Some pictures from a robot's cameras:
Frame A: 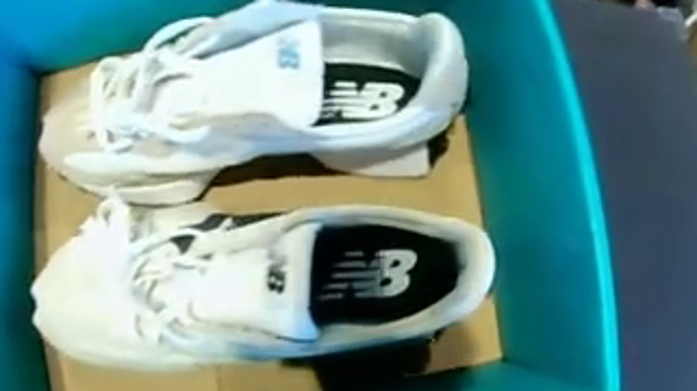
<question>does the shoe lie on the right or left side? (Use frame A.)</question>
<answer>left</answer>
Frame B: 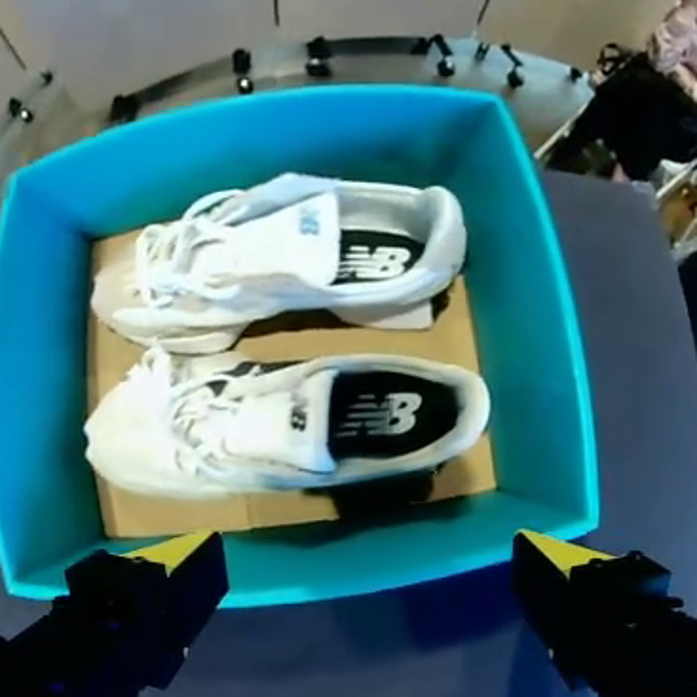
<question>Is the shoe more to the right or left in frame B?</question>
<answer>left</answer>
